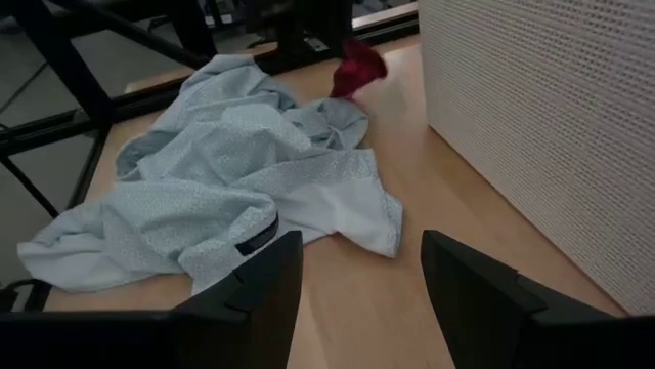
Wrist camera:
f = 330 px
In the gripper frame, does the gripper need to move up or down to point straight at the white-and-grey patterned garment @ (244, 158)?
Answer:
down
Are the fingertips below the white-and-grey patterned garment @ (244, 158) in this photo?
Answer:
yep
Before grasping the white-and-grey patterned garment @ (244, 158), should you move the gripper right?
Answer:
nope
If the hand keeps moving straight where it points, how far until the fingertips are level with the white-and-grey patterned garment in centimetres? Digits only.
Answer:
22.5
